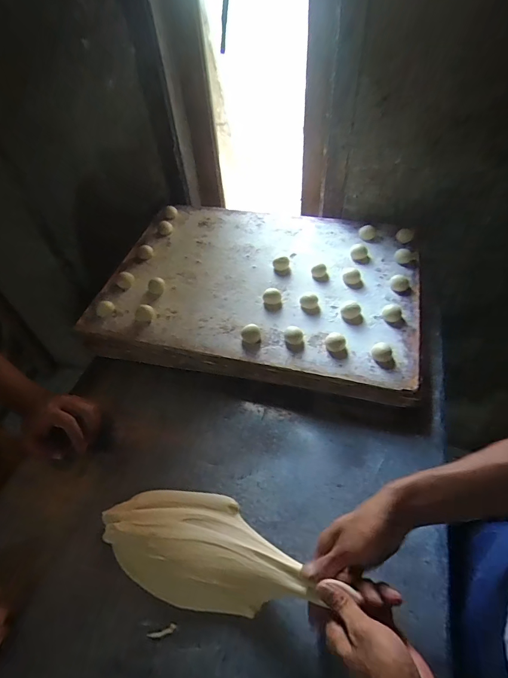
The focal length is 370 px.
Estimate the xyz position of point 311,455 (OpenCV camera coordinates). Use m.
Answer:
(0.087, 0.177, 0.555)

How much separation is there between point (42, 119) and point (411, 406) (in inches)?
42.47

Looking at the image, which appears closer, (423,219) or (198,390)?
(198,390)

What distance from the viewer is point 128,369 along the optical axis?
696 millimetres

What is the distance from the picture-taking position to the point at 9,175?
1078mm

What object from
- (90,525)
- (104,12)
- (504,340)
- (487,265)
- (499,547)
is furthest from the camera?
(504,340)

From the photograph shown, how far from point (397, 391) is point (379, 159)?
521 mm

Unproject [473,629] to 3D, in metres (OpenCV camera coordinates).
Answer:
(0.249, 0.329, 0.416)

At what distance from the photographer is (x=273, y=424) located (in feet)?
1.933

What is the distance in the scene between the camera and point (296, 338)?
62.4 cm

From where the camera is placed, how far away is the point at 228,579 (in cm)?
43.8

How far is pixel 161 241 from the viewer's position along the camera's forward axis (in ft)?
2.736

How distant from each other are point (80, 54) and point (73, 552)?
38.15 inches

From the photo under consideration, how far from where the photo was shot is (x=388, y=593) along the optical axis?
365 millimetres

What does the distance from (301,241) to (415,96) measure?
323 millimetres

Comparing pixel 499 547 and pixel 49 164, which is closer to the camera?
pixel 499 547

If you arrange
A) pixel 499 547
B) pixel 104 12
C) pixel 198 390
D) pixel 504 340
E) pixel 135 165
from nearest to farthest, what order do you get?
pixel 499 547 < pixel 198 390 < pixel 104 12 < pixel 135 165 < pixel 504 340

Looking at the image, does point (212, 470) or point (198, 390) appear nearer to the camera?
point (212, 470)

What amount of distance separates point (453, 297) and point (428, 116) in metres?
0.420

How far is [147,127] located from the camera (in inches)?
34.57

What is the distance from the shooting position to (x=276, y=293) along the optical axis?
679 millimetres

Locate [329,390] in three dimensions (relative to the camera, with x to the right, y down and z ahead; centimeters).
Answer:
(12.5, 8.5, 60.6)

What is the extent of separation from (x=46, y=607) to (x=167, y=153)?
36.26 inches
